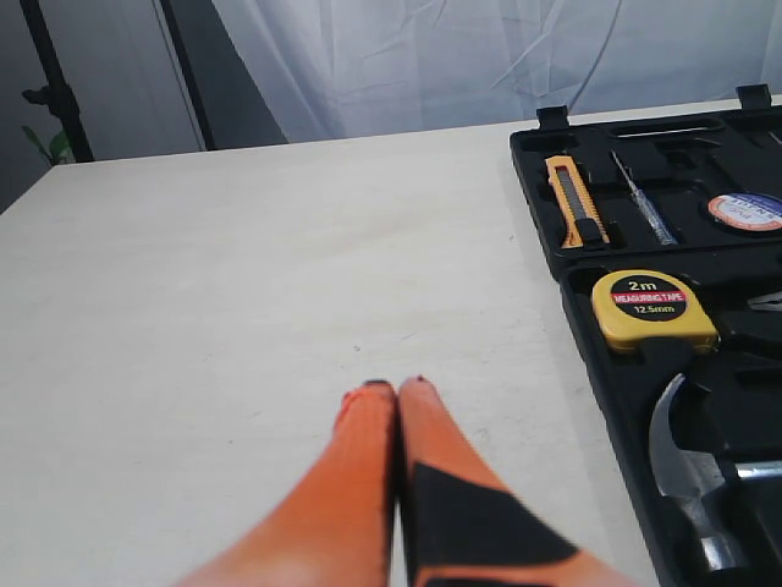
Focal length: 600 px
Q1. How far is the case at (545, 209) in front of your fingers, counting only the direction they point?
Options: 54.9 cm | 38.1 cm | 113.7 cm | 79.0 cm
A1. 38.1 cm

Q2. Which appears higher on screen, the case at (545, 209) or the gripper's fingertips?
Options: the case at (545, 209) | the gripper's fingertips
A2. the case at (545, 209)

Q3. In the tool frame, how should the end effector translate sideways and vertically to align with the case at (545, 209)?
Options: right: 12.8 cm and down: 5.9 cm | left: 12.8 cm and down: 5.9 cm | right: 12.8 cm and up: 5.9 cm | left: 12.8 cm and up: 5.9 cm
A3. right: 12.8 cm and down: 5.9 cm

